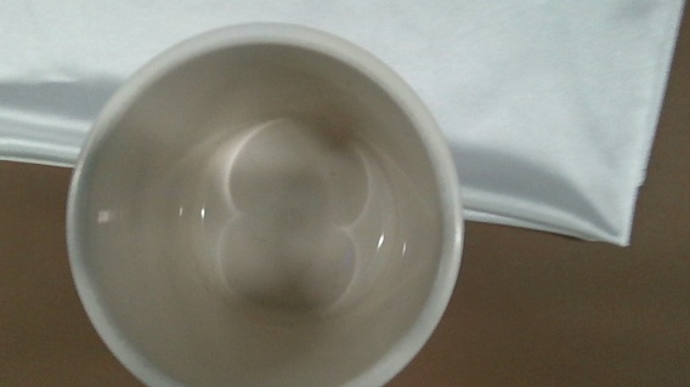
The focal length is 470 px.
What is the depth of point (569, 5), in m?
0.292
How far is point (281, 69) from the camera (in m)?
0.136
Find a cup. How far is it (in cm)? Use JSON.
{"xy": [265, 222], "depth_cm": 18.5}
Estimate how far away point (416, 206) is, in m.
0.151
